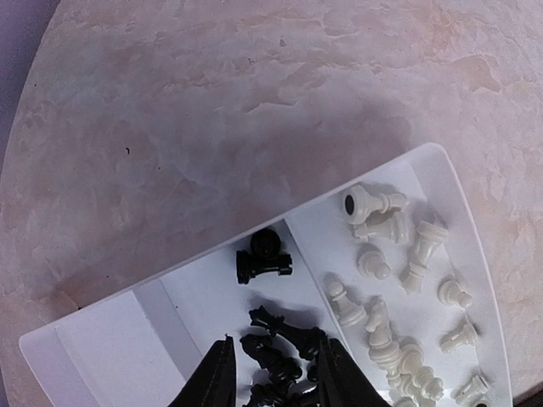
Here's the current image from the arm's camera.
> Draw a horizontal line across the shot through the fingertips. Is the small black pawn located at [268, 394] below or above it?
below
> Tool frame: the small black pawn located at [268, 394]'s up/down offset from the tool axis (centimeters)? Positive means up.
-7.5
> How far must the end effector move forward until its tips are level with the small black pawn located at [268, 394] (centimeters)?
2.2
